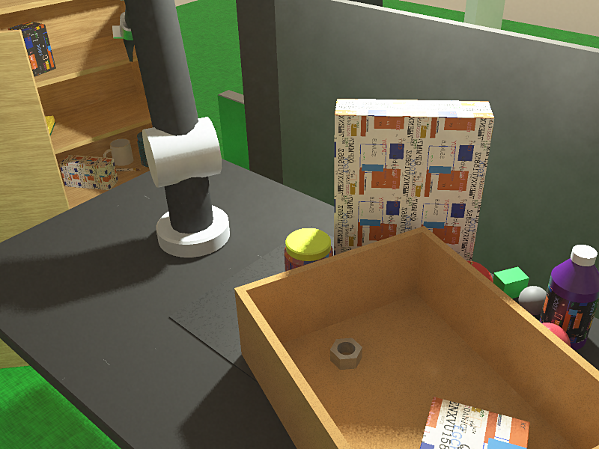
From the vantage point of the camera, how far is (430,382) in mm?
832

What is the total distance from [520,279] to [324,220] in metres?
0.369

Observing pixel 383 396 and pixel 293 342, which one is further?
pixel 293 342

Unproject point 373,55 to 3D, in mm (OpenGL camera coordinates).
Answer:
(157, 360, -1347)

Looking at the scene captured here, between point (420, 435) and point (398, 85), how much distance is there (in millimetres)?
798

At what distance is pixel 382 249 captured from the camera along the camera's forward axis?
896 mm

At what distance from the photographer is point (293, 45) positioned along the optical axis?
4.877 ft

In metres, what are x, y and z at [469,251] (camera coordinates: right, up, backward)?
(0.259, -0.040, -0.961)

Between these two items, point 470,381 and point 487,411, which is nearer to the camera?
point 487,411

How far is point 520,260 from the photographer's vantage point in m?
1.330

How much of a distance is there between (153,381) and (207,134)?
15.30 inches

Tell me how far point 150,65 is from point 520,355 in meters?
0.670

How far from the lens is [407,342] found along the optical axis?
0.895 meters

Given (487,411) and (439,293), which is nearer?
(487,411)

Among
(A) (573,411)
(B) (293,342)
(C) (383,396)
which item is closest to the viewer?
(A) (573,411)

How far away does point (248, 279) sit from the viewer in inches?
40.40

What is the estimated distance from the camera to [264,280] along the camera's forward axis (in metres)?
0.832

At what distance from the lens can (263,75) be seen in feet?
7.039

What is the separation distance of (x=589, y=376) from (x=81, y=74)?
1704 millimetres

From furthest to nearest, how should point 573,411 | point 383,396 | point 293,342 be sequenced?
point 293,342, point 383,396, point 573,411

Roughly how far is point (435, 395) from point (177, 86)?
0.589m

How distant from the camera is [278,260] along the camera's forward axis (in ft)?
3.501

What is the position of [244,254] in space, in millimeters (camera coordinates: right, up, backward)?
(-95, -52, -1086)
